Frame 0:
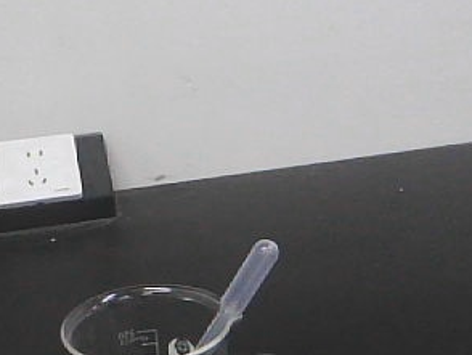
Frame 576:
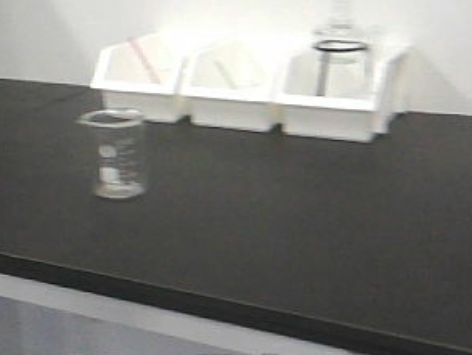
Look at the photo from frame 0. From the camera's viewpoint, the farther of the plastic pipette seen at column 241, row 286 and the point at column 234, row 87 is the point at column 234, row 87.
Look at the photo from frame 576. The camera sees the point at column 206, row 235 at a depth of 859 mm.
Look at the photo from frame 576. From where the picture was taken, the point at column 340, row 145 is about 1183 mm away.
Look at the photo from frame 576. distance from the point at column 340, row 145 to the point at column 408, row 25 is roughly 287 mm
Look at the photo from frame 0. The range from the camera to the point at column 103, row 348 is 381 mm.
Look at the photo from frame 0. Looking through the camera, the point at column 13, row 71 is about 824 mm away.
